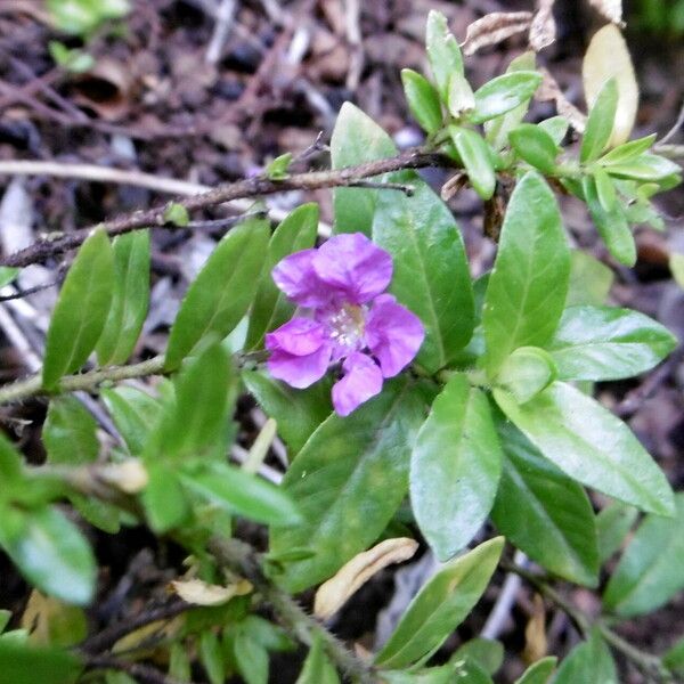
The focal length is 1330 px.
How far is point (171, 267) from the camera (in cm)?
22.4
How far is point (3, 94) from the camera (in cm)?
23.0
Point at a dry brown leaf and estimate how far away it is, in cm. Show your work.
Location: (605, 68)
Opposite edges: (601, 29), (625, 140)
Apparent size = √((625 − 601)² + (140 − 29)²) = 114 px
True size ≈ 1.5 cm
Distance = focal length × true size / apparent size = 1330 × 1.5 / 114 = 17.5 cm
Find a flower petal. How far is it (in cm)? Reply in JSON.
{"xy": [393, 334], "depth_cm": 15.5}
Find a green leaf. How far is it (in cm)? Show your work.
Location: (350, 483)
Opposite edges: (288, 588), (407, 383)
Apparent size = √((407 − 288)² + (588 − 383)²) = 237 px
True size ≈ 2.7 cm
Distance = focal length × true size / apparent size = 1330 × 2.7 / 237 = 15.2 cm
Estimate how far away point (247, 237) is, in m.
0.149
